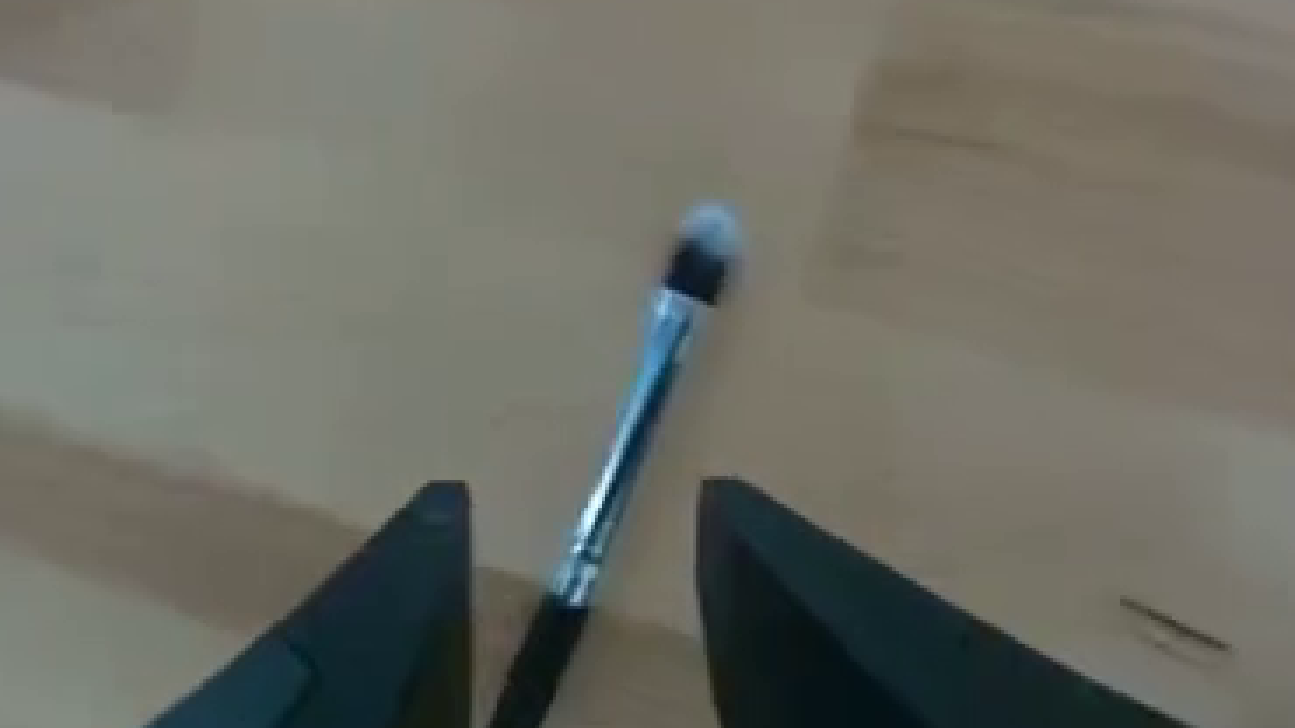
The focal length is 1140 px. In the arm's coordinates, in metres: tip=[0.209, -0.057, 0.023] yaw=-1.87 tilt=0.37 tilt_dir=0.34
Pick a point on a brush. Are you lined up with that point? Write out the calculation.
Brush: at (635, 425)
Going straight down, the gripper lands at: (645, 473)
Gap right in the picture: about -0.001 m
Gap up in the picture: about 0.006 m
Picture right, in the arm's axes = (cos(yaw), sin(yaw)) = (cos(-1.87), sin(-1.87)) = (-0.295, -0.956)
Picture up, in the arm's axes = (-sin(yaw), cos(yaw)) = (0.956, -0.295)
Move = gap right * picture right + gap up * picture up = -0.001 * (-0.295, -0.956) + 0.006 * (0.956, -0.295) = (0.006, -0.001) m
Target = tip + move = (0.209, -0.057) + (0.006, -0.001) = (0.215, -0.058) m
Distance to move = sqrt(0.006^2 + (-0.001)^2) = 0.006 m
Lined up (within 0.02 m)? 0.006 < 0.02, so yes
